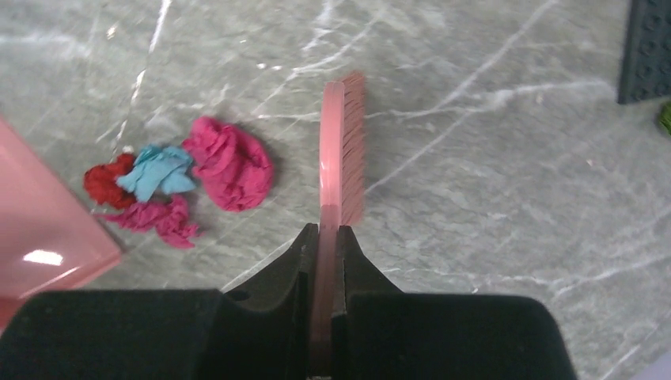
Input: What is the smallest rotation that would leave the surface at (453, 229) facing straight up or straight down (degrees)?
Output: 0
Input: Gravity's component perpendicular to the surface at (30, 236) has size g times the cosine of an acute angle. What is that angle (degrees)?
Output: 11
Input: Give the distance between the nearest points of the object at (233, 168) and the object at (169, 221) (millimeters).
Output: 23
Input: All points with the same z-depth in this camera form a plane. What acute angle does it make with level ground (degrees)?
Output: 25
